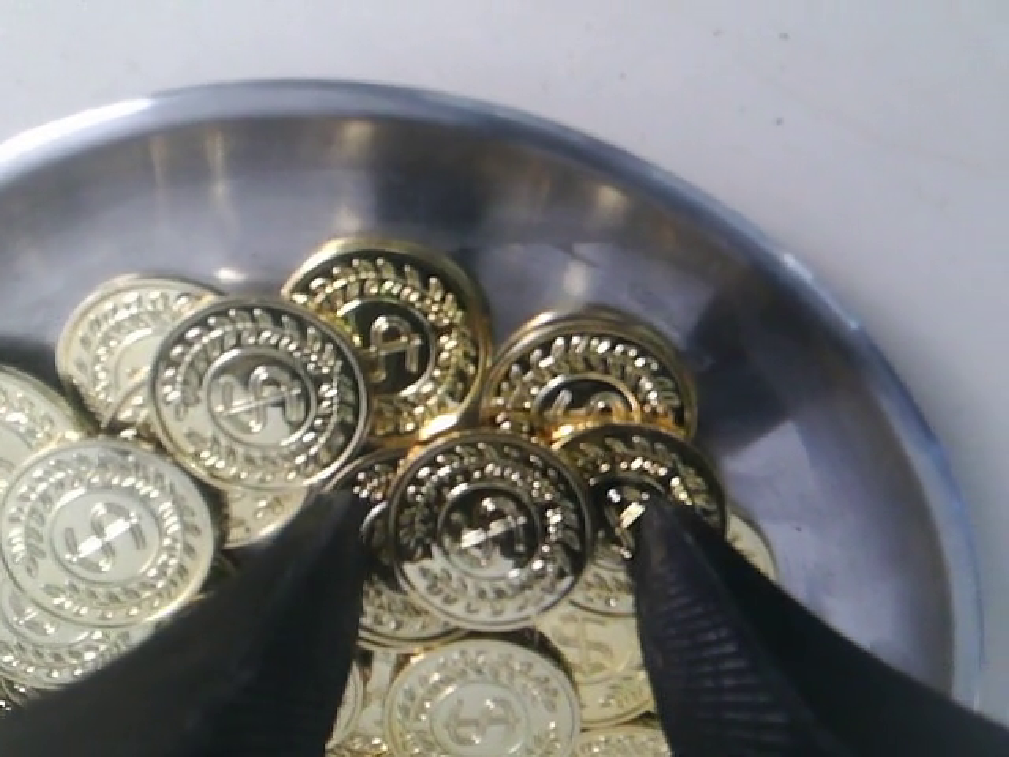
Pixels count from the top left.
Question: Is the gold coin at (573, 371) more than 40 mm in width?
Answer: no

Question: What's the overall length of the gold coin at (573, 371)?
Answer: 31 mm

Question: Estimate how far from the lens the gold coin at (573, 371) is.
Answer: 121 mm

